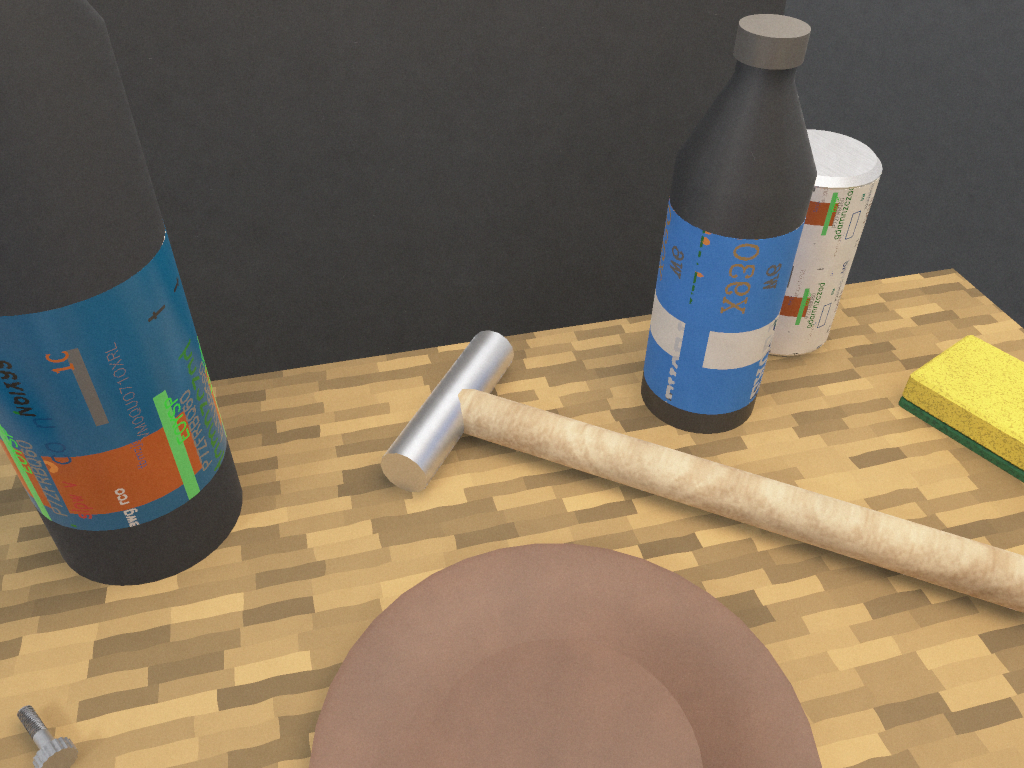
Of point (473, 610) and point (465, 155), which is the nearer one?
point (473, 610)

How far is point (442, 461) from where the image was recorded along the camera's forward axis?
1.449ft

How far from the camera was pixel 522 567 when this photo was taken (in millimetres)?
385

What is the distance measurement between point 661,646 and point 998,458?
22.9cm

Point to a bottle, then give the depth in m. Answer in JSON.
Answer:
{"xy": [731, 236], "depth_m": 0.391}

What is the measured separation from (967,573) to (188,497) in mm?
350

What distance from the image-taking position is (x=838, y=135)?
483mm

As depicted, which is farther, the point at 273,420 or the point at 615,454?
the point at 273,420

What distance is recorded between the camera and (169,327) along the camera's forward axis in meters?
0.34

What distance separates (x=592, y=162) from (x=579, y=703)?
59.1 centimetres

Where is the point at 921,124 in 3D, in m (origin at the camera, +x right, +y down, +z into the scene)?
(1.322, -0.838, 2.740)

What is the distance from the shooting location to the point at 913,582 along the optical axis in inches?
15.76

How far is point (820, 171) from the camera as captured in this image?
1.476ft

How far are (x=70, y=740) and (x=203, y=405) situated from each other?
0.462 feet

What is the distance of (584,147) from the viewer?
812 millimetres

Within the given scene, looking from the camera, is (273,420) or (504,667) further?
(273,420)

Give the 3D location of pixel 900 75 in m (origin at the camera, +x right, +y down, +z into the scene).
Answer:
(1.397, -1.109, 3.051)

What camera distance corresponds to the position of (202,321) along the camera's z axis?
0.83m
